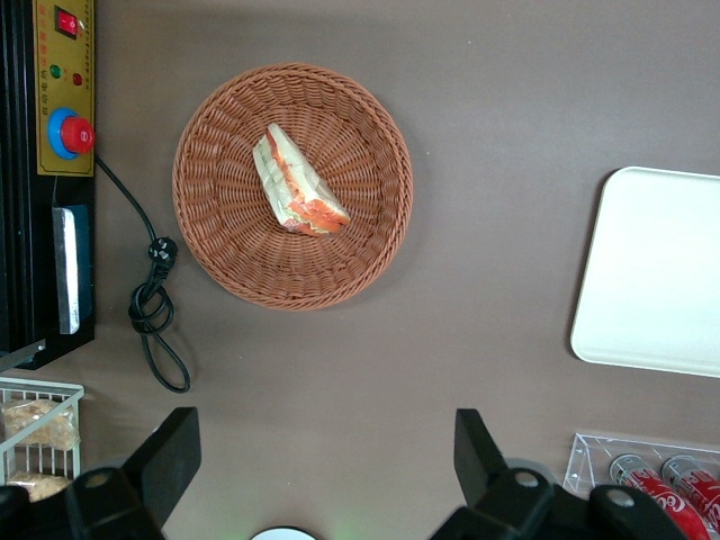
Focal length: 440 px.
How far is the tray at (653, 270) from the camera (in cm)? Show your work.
Actual size ≈ 26.7 cm
Opposite edges: (643, 368), (665, 170)
Apparent size = √((665 − 643)² + (368 − 170)²) = 199 px
Depth = focal length × actual size ÷ apparent size = 440 × 26.7 ÷ 199 = 59.0 cm
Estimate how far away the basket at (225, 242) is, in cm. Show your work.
Actual size ≈ 29.0 cm
Opposite edges: (292, 64), (292, 309)
Apparent size = 309 − 64 = 245 px
Depth = focal length × actual size ÷ apparent size = 440 × 29.0 ÷ 245 = 52.1 cm
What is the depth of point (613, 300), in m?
0.588
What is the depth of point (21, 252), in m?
0.463
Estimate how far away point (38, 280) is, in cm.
48.7
